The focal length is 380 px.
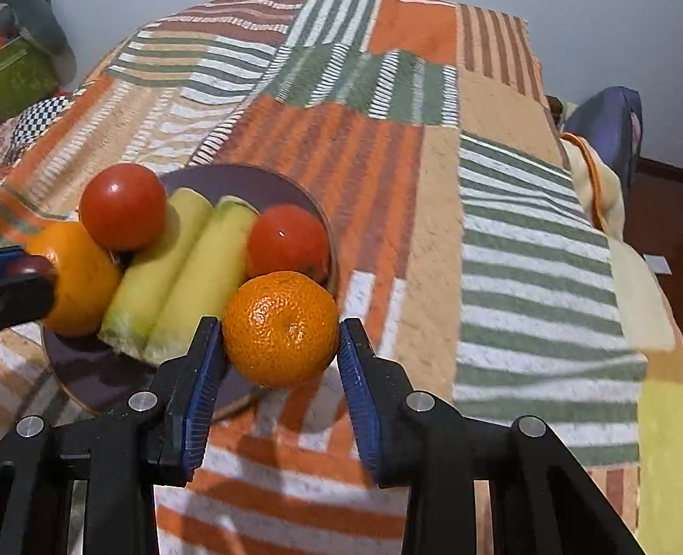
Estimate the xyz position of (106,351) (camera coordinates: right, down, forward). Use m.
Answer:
(-0.133, 0.047, 0.188)

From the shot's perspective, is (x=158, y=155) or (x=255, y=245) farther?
(x=158, y=155)

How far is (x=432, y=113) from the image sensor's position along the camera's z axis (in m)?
0.34

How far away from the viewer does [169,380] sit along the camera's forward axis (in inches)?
3.32

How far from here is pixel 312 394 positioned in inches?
6.95

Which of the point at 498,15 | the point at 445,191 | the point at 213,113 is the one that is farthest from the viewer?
the point at 498,15

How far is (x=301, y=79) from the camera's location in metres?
0.35

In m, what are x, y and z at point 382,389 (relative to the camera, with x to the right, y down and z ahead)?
(0.010, 0.027, 0.088)

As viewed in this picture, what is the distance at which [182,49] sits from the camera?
0.37 metres

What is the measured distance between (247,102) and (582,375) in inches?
13.80

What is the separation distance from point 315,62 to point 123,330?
1.104 feet

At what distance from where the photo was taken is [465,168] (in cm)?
30.2

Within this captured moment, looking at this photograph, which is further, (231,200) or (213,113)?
(213,113)

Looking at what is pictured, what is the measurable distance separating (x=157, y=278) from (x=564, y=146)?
0.40 m

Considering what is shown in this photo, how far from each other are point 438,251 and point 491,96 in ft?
0.80

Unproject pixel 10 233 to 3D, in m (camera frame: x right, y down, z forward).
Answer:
(-0.302, -0.033, 0.251)

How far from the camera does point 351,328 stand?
11.3 centimetres

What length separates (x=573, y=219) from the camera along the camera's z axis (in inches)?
10.37

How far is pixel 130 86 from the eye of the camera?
0.35m

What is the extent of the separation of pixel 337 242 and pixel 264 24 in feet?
1.17

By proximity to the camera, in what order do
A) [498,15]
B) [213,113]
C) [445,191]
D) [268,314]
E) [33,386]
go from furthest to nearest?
[498,15] > [213,113] > [445,191] > [33,386] > [268,314]

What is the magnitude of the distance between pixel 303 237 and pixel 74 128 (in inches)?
12.24

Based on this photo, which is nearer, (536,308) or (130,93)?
(536,308)
